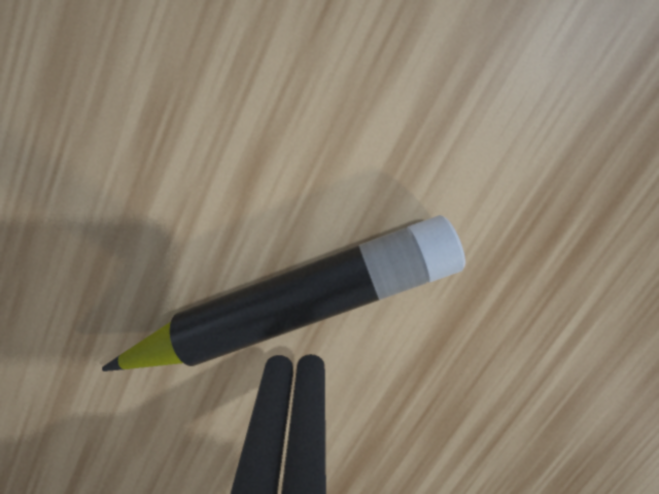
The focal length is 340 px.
Say how far the marker located at [302, 296] is from point [630, 165].
Answer:
approx. 10.9 cm
Is the marker located at [302, 296] more distant from the camera than 17 cm?
Answer:
no
Not the pixel distance, the real one: how far is point [40, 251] from point [279, 39]?
Answer:
approx. 10.2 cm
is point [630, 165] further away than 8 cm from cam
Answer:
yes
Depth-wise, point [108, 467] or point [40, 251]: which comes first?
Answer:
point [40, 251]
